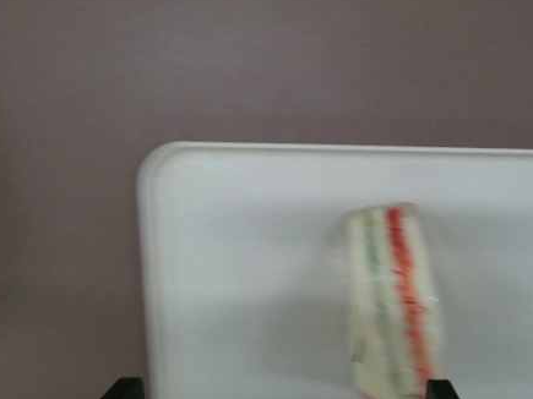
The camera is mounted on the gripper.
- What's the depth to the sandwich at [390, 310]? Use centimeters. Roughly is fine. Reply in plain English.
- From where the picture was taken, the sandwich at [390, 310] is about 32 centimeters away.
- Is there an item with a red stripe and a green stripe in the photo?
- Yes, there is an item with a red stripe and a green stripe.
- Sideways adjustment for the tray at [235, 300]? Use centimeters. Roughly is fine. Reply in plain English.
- The off-center distance of the tray at [235, 300] from the gripper centerline is 6 centimeters left.
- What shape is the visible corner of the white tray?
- Rounded
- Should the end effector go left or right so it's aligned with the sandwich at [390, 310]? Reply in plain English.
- The side of the gripper that the sandwich at [390, 310] is on is the right.
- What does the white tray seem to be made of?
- Smooth plastic
